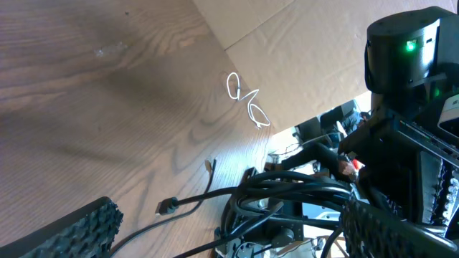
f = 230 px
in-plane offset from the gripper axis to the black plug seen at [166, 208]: Left: 0.11 meters and down: 0.22 meters.
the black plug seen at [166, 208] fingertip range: 0.33 meters.
